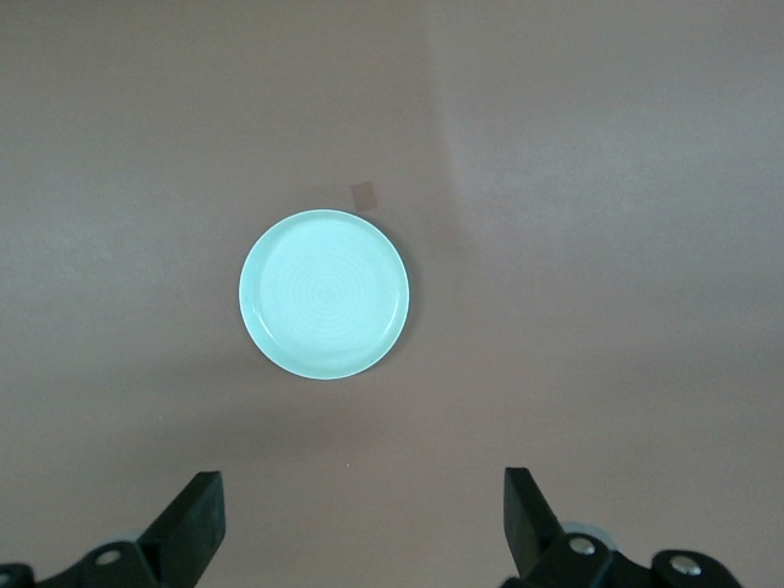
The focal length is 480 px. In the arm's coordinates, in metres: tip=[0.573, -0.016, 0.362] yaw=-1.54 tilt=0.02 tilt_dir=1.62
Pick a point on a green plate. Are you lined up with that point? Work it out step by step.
Green plate: pixel (322, 281)
Going straight down, the gripper lands at: (393, 326)
Gap right in the picture ≈ -0.077 m
Gap up in the picture ≈ 0.051 m
Picture right, in the arm's axes = (cos(yaw), sin(yaw)) = (cos(-1.54), sin(-1.54)) = (0.031, -1.000)
Picture up, in the arm's axes = (-sin(yaw), cos(yaw)) = (1.000, 0.031)
Move = gap right × picture right + gap up × picture up = -0.077 × (0.031, -1.000) + 0.051 × (1.000, 0.031) = (0.049, 0.079) m
Target = tip + move = (0.573, -0.016) + (0.049, 0.079) = (0.622, 0.063) m
Length of the move = √(0.049² + 0.079²) = 0.093 m
Lined up (within 0.02 m)? 0.093 ≥ 0.02, so no
